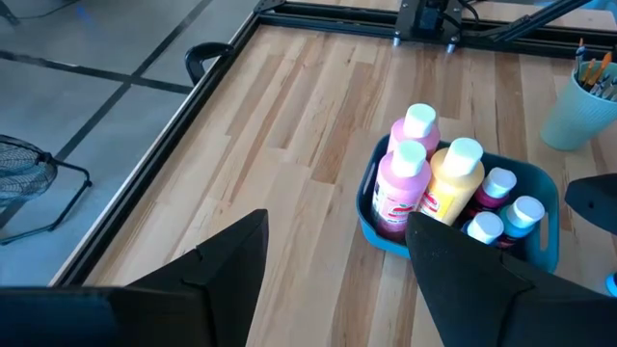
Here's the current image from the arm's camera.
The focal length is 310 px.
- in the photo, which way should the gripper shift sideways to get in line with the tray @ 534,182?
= right
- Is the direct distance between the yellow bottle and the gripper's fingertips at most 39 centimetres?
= yes
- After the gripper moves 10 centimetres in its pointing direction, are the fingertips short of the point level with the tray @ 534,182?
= yes
